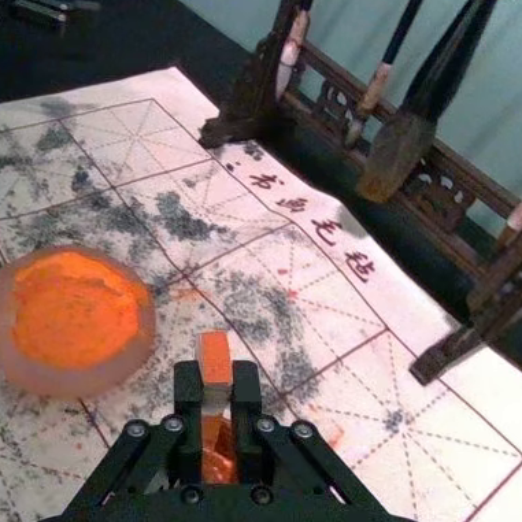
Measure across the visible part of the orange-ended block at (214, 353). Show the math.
Real span ≈ 1.5 cm
Edges: (214, 332), (214, 387)
Span in the image = 387 - 332 = 55 px
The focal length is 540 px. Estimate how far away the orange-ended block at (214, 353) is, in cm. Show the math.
Distance from the camera = focal length × real span / span in the image = 540 × 1.5 / 55 = 14.7 cm
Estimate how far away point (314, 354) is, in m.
0.329
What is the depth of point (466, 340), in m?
0.317
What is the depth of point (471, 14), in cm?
28.1
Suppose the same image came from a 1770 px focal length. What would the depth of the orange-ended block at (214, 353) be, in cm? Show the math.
Distance from the camera = focal length × real span / span in the image = 1770 × 1.5 / 55 = 48.3 cm
